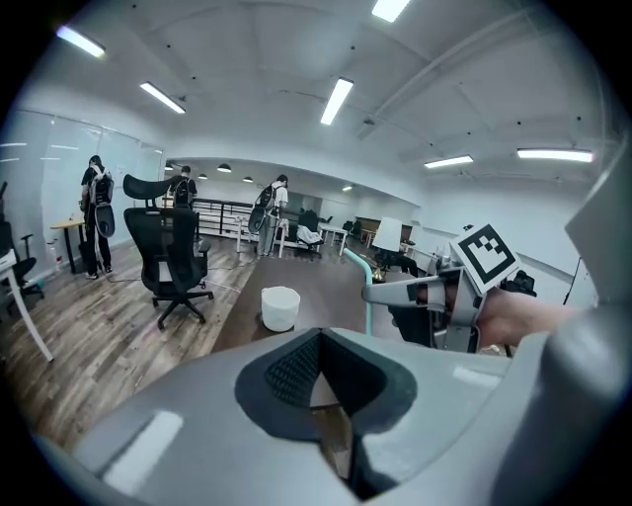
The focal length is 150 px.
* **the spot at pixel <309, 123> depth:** 296.0 cm.
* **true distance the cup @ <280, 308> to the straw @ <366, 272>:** 22.0 cm.
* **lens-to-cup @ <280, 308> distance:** 33.4 cm.
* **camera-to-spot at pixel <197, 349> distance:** 80.9 cm.
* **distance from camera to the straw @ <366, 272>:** 22.5 cm.
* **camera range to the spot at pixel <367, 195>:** 551.7 cm.
